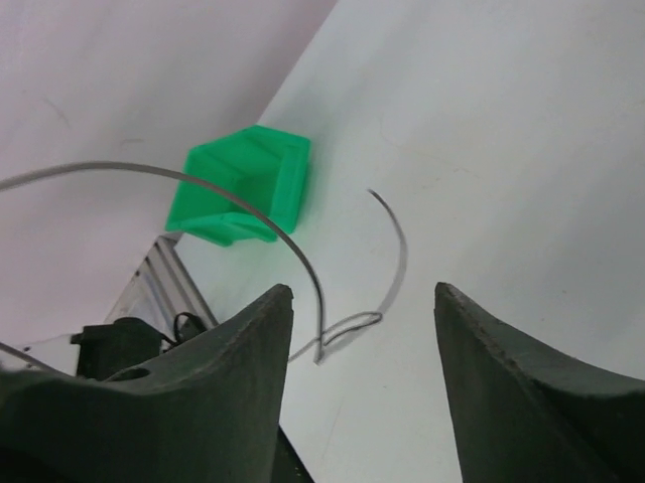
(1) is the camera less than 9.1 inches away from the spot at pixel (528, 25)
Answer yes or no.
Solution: No.
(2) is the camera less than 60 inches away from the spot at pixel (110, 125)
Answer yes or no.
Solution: Yes.
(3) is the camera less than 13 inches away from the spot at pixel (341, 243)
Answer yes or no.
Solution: No.
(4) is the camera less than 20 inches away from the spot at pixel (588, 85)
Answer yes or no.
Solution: Yes.
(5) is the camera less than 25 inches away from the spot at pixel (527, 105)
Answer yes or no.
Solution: Yes.
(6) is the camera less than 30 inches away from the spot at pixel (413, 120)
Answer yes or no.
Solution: Yes.
